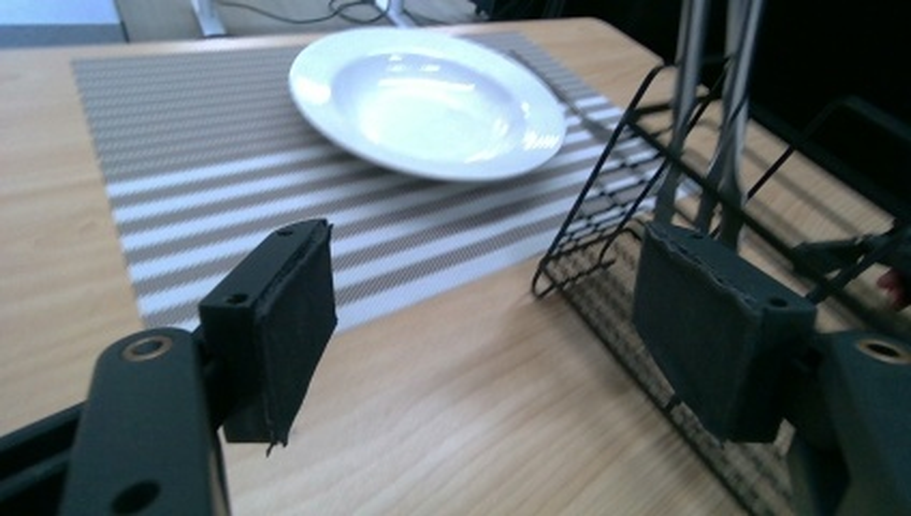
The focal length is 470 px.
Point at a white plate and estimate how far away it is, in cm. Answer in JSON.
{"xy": [430, 97], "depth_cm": 40.1}
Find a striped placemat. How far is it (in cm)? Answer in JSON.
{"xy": [183, 162], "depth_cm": 29.9}
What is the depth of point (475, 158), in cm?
35.6
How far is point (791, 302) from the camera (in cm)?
7.1
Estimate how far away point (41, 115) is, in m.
0.300
